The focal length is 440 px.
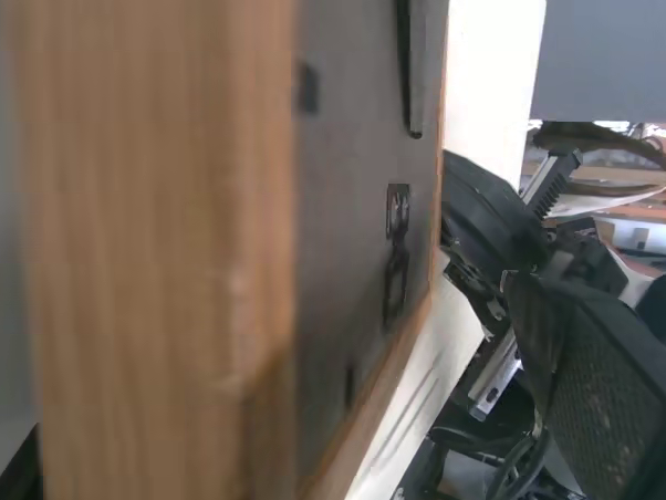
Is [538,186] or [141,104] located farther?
[538,186]

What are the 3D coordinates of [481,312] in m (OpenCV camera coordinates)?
(0.055, 0.023, 0.162)

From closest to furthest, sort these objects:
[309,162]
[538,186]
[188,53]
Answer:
[188,53]
[309,162]
[538,186]

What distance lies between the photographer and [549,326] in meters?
0.079

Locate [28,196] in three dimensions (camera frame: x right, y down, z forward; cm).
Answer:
(-3.9, -0.7, 5.6)

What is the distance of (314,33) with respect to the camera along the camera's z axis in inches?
2.69

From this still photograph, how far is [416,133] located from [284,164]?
5.4 centimetres

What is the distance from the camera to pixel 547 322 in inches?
3.15

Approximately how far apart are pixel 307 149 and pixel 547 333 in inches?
2.13

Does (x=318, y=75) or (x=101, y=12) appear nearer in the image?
(x=101, y=12)

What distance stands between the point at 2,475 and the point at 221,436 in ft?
0.106

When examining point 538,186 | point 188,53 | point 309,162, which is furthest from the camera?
point 538,186

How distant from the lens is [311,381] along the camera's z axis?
0.071 meters

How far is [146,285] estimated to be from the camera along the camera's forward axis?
5.2 cm

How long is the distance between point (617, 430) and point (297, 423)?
4.7cm

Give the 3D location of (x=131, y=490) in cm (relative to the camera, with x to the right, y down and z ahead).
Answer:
(-2.6, 3.1, 5.6)

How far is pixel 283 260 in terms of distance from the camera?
6.2 cm

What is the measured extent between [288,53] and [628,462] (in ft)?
0.247

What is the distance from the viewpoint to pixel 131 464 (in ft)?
0.184

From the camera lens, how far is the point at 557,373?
0.259 feet

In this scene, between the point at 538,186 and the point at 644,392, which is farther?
the point at 538,186

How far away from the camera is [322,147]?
0.073 metres
